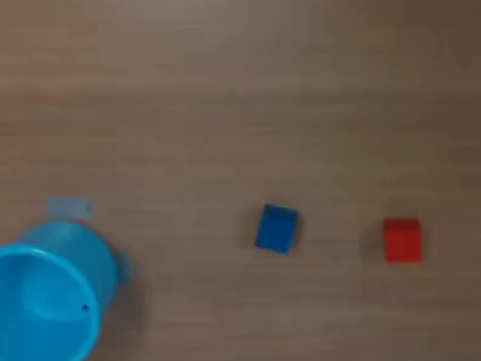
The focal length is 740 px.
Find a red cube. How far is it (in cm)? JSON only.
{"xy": [402, 232], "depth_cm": 53.1}
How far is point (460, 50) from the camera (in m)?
0.519
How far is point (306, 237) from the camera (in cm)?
56.2
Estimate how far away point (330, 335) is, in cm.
58.3
